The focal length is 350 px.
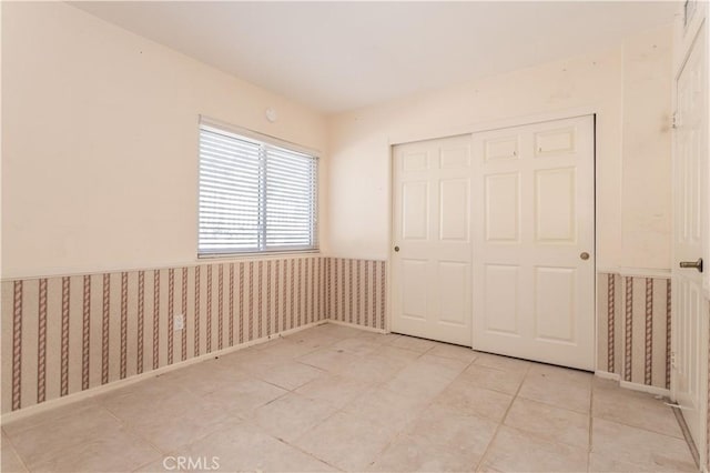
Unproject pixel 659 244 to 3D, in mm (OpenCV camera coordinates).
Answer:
(2193, 60, 2494)

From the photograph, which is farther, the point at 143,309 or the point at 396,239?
the point at 396,239

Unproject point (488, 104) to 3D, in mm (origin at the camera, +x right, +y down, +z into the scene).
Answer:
(1271, -1249, 3291)

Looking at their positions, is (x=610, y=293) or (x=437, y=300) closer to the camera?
(x=610, y=293)

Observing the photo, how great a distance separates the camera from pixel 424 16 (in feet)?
7.88

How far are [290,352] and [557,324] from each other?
7.87ft

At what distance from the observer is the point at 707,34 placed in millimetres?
1604

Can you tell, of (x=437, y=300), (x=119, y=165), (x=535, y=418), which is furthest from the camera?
(x=437, y=300)

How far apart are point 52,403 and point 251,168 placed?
7.81 ft

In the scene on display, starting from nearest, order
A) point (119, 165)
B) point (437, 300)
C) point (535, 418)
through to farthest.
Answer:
point (535, 418), point (119, 165), point (437, 300)

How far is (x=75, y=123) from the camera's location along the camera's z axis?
7.67 feet

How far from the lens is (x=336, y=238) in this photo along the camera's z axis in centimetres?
436

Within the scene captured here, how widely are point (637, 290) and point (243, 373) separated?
10.1ft

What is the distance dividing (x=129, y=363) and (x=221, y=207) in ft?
4.83

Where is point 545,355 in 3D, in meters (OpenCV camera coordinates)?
(1.66, 1.04, 3.03)

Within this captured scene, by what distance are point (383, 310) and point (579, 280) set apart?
195cm

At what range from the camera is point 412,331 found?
3.82 metres

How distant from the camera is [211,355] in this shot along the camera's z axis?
3.13 metres

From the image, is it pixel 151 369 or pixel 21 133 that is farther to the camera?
pixel 151 369

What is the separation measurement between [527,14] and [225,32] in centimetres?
217

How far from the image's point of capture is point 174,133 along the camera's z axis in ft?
9.43

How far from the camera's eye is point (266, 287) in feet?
12.0

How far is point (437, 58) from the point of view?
296cm
